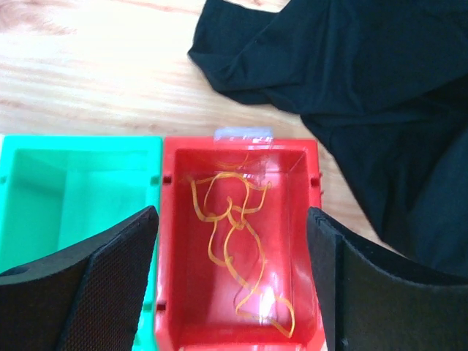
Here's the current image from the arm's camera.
Q: State the distance between the gripper fingertips and the black cloth at <417, 80>. Measure in cm. Round it. Format: JSON
A: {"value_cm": 20}
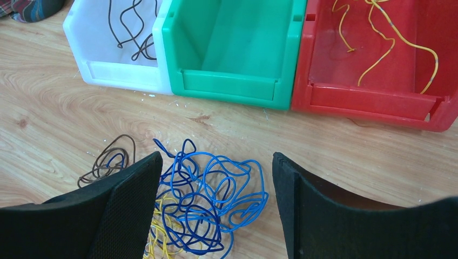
Q: State the distance between the gripper fingertips and the green bin at <233, 38>. Measure in cm. Round it. Format: JSON
A: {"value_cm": 19}
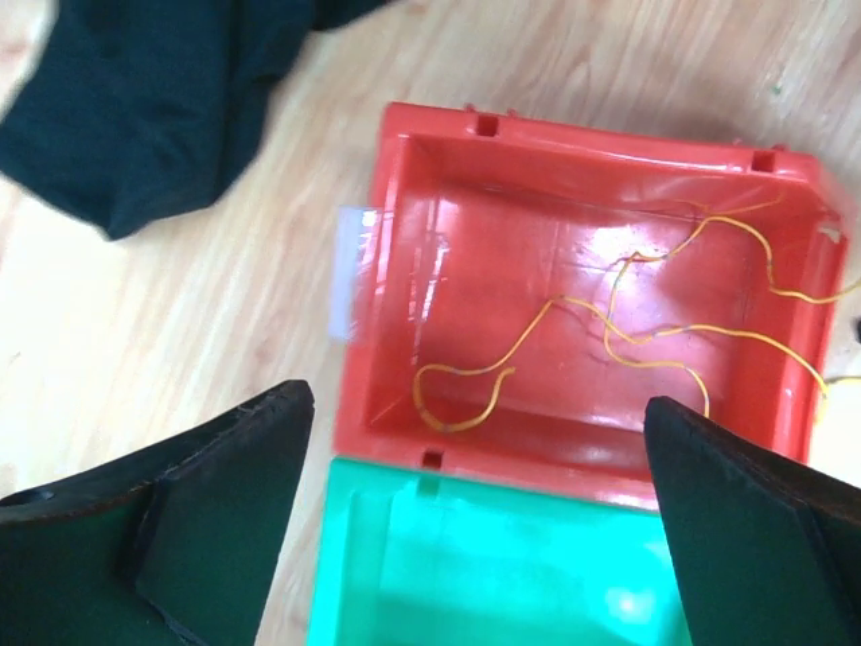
Q: State the distance between the gripper fingertips and the black cloth at <125, 137>. Measure in cm. Round it. Format: JSON
A: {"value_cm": 19}
